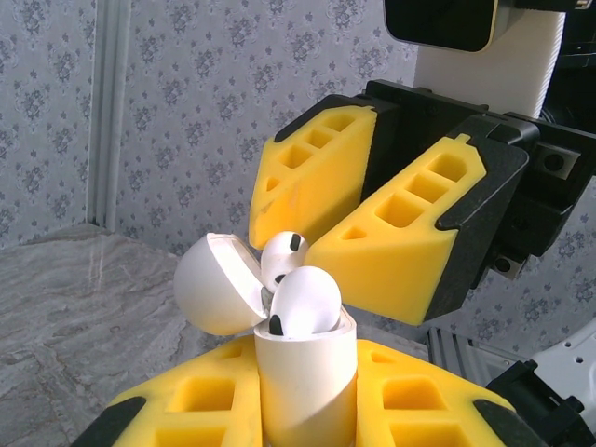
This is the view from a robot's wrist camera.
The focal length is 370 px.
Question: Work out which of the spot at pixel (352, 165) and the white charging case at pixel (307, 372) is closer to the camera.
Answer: white charging case at pixel (307, 372)

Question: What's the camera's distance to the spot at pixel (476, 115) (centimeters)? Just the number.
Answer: 11.5

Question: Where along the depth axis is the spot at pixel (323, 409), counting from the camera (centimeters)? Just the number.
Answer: 6.4

